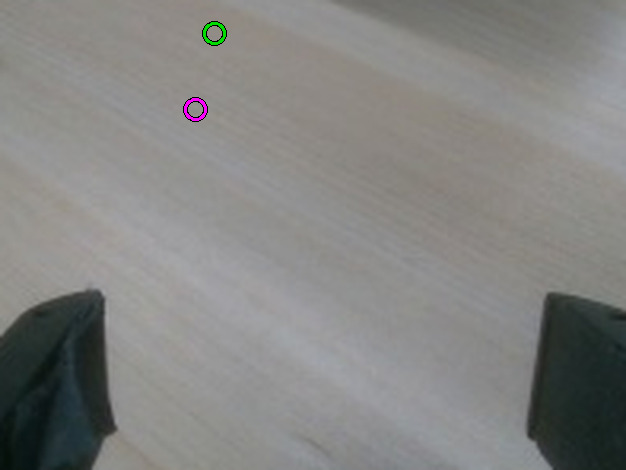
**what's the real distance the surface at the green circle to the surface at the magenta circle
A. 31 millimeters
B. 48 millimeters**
A. 31 millimeters

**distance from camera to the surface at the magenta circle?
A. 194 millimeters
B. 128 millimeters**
A. 194 millimeters

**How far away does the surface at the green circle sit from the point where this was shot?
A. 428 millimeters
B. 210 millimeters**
B. 210 millimeters

